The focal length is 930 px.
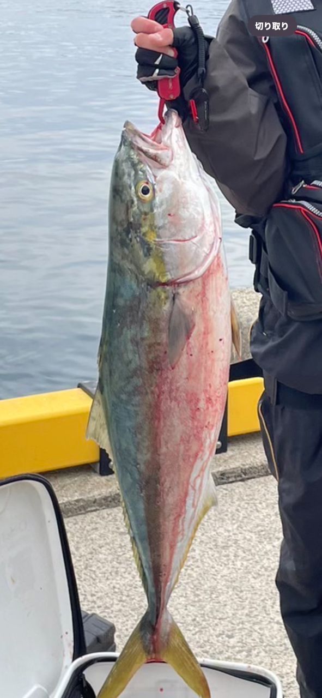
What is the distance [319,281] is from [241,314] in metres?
2.42

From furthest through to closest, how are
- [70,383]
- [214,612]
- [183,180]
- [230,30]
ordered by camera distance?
[70,383] → [214,612] → [230,30] → [183,180]

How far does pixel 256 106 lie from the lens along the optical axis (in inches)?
74.2

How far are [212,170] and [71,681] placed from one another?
1.13 meters

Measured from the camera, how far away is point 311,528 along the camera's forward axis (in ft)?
6.85

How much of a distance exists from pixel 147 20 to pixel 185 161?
268mm

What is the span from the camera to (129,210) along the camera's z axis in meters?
1.55

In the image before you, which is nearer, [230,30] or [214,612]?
[230,30]

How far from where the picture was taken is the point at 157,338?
5.05 ft

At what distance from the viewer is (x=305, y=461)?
2061 mm

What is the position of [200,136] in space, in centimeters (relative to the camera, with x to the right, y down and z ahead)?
(8, -41, 181)

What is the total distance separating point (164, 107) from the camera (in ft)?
5.39

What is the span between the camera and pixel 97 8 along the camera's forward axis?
29.6 m

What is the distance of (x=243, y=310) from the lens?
448 centimetres

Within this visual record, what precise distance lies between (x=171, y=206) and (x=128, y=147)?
12 cm

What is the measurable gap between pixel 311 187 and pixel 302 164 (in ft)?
0.18

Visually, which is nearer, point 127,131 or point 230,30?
point 127,131

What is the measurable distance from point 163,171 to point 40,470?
2176 millimetres

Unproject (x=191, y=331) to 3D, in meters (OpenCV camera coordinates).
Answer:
(0.05, -0.03, 1.51)

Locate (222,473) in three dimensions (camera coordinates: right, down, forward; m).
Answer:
(0.24, 0.49, 3.65)

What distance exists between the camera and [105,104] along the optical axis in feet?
69.5

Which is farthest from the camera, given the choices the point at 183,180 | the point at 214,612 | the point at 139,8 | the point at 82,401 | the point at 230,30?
the point at 139,8
